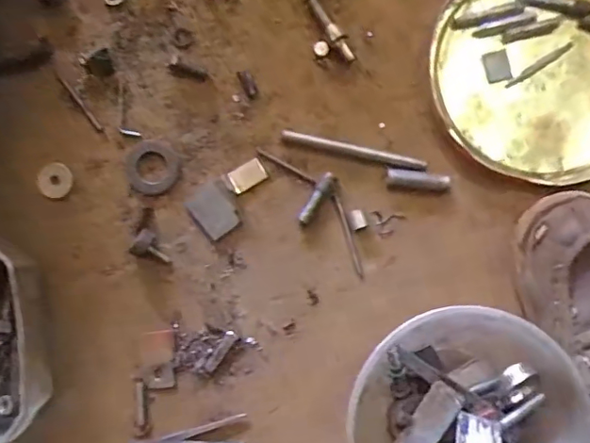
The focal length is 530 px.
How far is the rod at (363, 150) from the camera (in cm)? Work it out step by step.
Endpoints: (280, 133), (426, 168)
True span ≈ 12.6 cm
Span in pixels = sqrt((426 - 280)^2 + (168 - 133)^2) = 150 px
Distance from the camera = focal length * true span / span in pixels = 530 * 12.6 / 150 = 44.5 cm
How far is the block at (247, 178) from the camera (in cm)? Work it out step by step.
Endpoints: (230, 185), (263, 166)
True span ≈ 3.3 cm
Span in pixels = sqrt((263 - 230)^2 + (185 - 166)^2) = 38 px
Distance from the camera = focal length * true span / span in pixels = 530 * 3.3 / 38 = 46.0 cm
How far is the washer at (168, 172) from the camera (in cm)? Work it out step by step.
Endpoints: (125, 166), (181, 166)
True span ≈ 4.8 cm
Span in pixels = 181 - 125 = 56 px
Distance from the camera = focal length * true span / span in pixels = 530 * 4.8 / 56 = 45.4 cm
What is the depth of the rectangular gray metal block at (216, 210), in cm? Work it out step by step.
Endpoints: (198, 187), (231, 231)
True span ≈ 4.8 cm
Span in pixels = sqrt((231 - 198)^2 + (231 - 187)^2) = 55 px
Distance from the camera = focal length * true span / span in pixels = 530 * 4.8 / 55 = 46.3 cm
